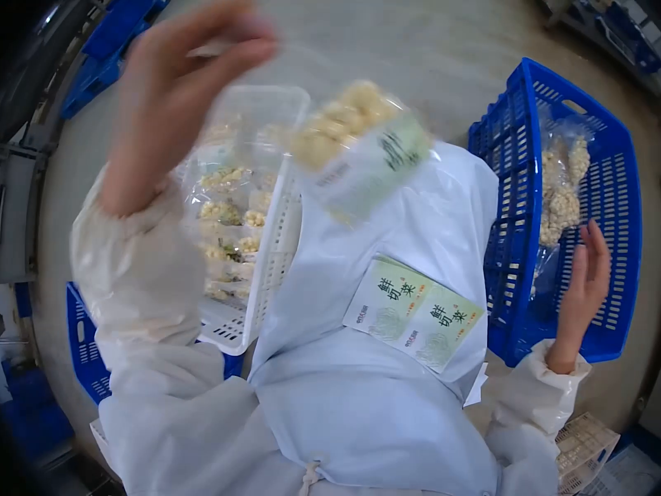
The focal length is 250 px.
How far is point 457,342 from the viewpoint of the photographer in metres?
0.316

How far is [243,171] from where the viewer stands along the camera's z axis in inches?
24.93

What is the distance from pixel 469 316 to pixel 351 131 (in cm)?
27.9

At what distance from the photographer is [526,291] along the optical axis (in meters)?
0.336

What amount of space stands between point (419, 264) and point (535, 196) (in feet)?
0.869

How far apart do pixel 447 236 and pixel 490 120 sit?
0.515 metres

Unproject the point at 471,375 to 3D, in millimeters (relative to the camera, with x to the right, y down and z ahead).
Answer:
(234, 217, 340)

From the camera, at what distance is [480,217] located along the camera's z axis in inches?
11.43

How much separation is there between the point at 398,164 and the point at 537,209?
31.3 centimetres

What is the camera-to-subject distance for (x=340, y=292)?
0.337 meters

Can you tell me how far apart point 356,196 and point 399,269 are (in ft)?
0.444

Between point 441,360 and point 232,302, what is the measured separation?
641 mm

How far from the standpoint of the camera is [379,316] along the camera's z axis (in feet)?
1.186

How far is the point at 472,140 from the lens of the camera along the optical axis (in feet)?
2.240

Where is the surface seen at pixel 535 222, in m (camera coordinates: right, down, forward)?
(0.350, -0.046, 0.330)

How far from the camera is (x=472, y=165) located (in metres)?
0.283

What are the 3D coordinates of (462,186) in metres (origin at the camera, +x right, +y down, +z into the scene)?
(0.161, -0.077, 0.277)

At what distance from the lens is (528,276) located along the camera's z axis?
13.17 inches
